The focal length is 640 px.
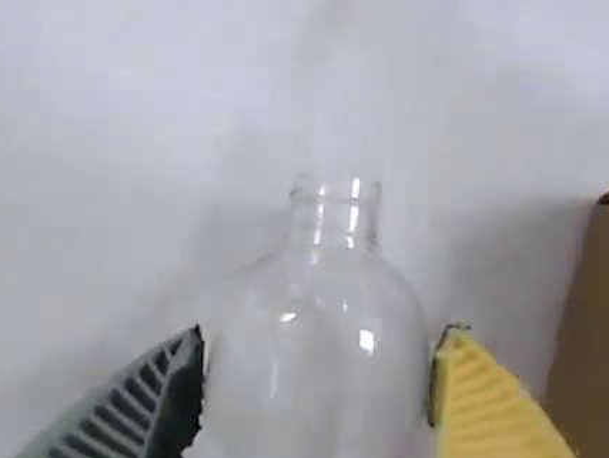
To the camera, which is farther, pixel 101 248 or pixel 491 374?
pixel 101 248

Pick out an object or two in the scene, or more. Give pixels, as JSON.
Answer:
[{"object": "clear bottle", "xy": [314, 355]}]

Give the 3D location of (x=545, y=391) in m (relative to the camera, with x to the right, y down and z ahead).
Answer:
(0.060, 0.041, 0.167)

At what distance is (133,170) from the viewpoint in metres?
0.149

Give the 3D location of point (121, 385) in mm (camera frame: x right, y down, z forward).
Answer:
(-31, 27, 109)

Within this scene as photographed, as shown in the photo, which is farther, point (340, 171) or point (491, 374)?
point (340, 171)

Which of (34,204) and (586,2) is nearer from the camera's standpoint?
(34,204)

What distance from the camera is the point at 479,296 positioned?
0.535ft

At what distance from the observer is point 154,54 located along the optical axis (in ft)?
0.500

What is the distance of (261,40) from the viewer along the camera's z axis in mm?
158

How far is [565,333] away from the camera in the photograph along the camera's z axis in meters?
0.168

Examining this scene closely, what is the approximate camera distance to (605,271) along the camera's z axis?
16.0cm

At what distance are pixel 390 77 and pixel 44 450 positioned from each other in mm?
115

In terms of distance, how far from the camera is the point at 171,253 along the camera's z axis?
15.0 centimetres

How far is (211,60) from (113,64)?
0.024 metres

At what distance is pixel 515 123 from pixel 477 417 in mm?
87

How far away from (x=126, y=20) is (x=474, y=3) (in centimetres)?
8.7

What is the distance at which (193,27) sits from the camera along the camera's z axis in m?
0.155
